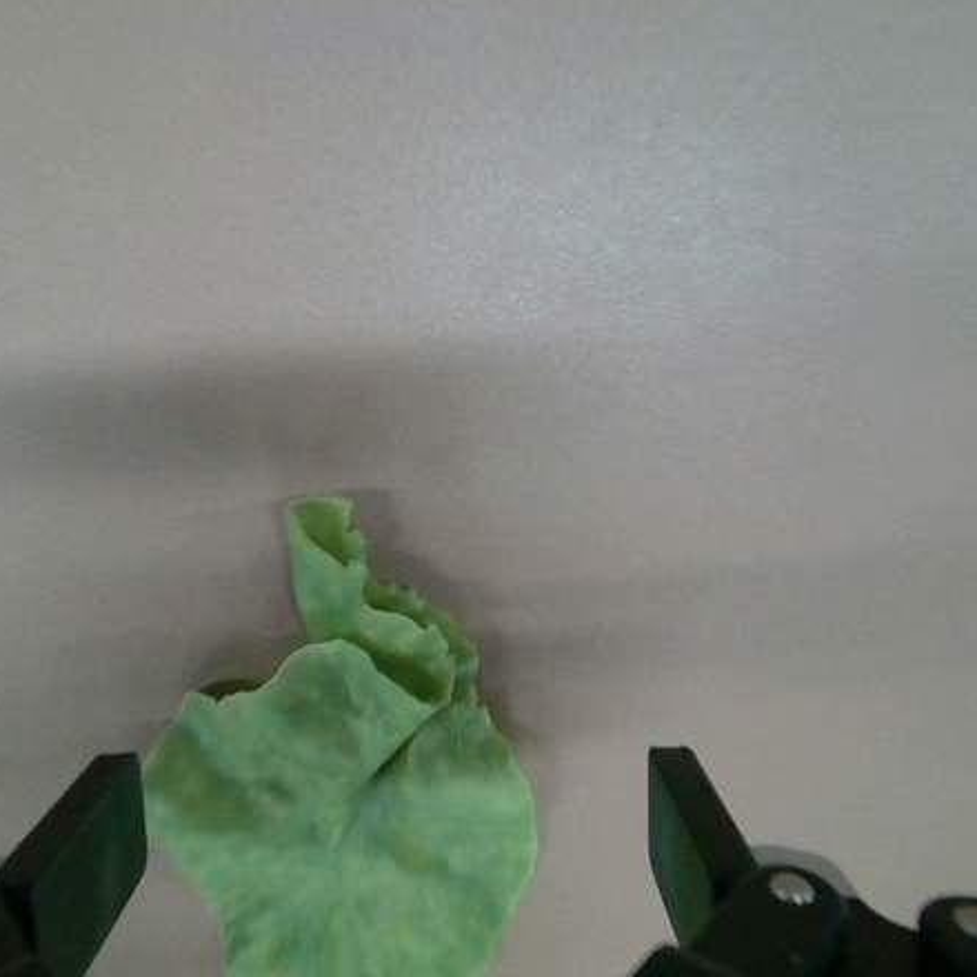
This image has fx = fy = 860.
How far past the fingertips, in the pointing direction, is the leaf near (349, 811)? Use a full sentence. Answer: The leaf near (349, 811) lies ahead of the gripper tips, along the gripper axis, by 0.058 m.
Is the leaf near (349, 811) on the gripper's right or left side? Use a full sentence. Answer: The lateral correction needed for the leaf near (349, 811) is to the left.
